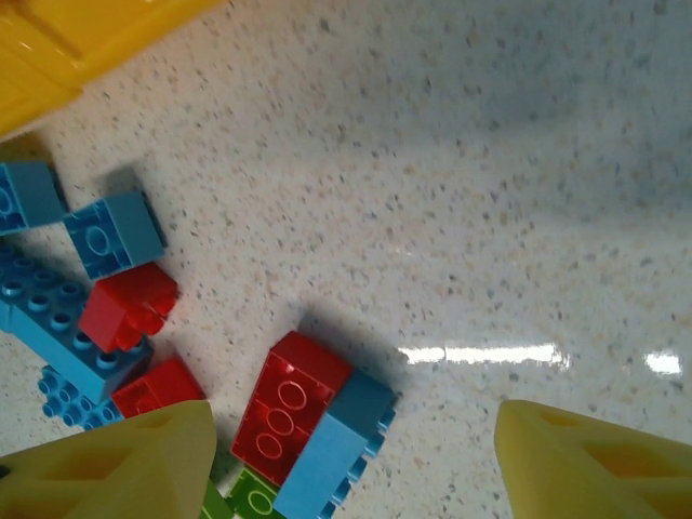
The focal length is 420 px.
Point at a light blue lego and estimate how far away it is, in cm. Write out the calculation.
Position in the image: (349, 431)
Endpoints: (312, 436), (364, 470)
Apparent size = √((364 - 312)² + (470 - 436)²) = 62 px
True size ≈ 2.5 cm
Depth = focal length × true size / apparent size = 420 × 2.5 / 62 = 16.9 cm
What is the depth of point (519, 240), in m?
0.144
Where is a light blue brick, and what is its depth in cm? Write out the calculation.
Position in the image: (32, 202)
Endpoints: (32, 161), (32, 227)
Apparent size = 227 - 161 = 66 px
True size ≈ 3.2 cm
Depth = focal length × true size / apparent size = 420 × 3.2 / 66 = 20.4 cm
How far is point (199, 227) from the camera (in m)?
0.192
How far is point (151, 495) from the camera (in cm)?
6.6
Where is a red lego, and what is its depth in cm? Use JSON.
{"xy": [304, 375], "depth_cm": 17.2}
